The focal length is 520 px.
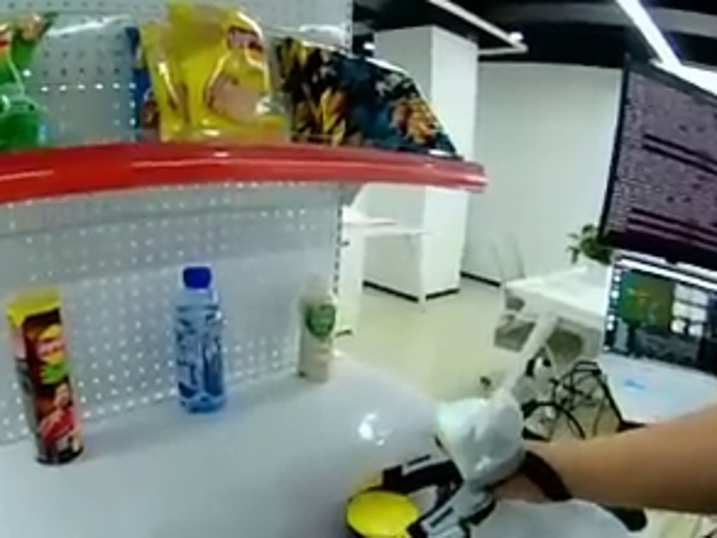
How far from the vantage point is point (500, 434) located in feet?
1.334

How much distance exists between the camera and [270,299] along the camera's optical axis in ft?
2.849

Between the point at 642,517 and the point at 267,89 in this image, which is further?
the point at 642,517

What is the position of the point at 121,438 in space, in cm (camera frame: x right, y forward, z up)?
(-31.7, 60.9, -22.0)

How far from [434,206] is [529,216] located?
119.6 cm

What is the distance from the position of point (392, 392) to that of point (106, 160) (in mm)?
620

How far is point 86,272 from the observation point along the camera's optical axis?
63.8 centimetres

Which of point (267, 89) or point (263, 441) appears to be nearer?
point (267, 89)

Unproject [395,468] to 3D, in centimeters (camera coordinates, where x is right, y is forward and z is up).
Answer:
(4.1, 50.3, -20.3)

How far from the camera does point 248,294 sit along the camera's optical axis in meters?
0.834

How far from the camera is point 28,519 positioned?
420mm

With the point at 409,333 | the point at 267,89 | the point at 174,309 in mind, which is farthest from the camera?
the point at 409,333

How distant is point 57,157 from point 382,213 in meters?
4.549

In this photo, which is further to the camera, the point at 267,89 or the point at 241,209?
the point at 241,209

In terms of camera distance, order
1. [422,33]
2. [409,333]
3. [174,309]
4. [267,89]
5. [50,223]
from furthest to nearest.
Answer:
[422,33] > [409,333] > [174,309] > [50,223] > [267,89]

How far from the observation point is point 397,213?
4.739m

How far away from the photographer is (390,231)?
161.28 inches

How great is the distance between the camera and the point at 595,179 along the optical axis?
4734 mm

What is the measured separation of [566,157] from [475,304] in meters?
1.821

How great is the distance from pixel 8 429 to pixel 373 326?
350.9cm

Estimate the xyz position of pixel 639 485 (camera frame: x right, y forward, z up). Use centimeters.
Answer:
(26.1, 38.4, -17.5)

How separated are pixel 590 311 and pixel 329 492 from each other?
6.780 feet

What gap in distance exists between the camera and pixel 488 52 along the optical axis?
5216 mm
